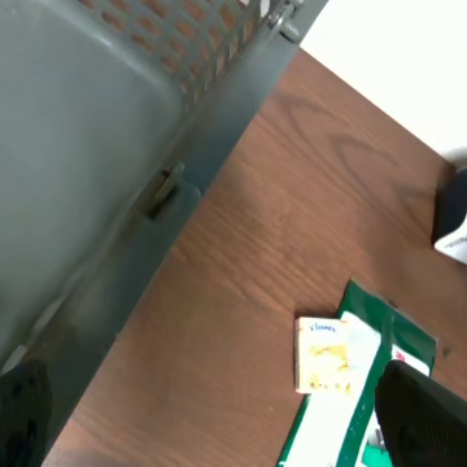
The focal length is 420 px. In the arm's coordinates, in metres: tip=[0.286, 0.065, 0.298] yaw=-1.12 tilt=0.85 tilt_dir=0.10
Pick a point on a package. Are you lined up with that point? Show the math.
Package: at (335, 439)
Going straight down, the gripper lands at: (82, 376)
Gap right in the image ≈ 0.253 m
Gap up in the image ≈ -0.059 m
Image right, in the arm's axes = (cos(yaw), sin(yaw)) = (cos(-1.12), sin(-1.12)) = (0.436, -0.900)
Image up, in the arm's axes = (-sin(yaw), cos(yaw)) = (0.900, 0.436)
Move = gap right × image right + gap up × image up = 0.253 × (0.436, -0.900) + (-0.059) × (0.900, 0.436) = (0.057, -0.253) m
New position = tip + move = (0.286, 0.065) + (0.057, -0.253) = (0.343, -0.188) m
Distance to move = √(0.057² + (-0.253)²) = 0.259 m
Lined up (within 0.02 m)? 0.259 ≥ 0.02, so no
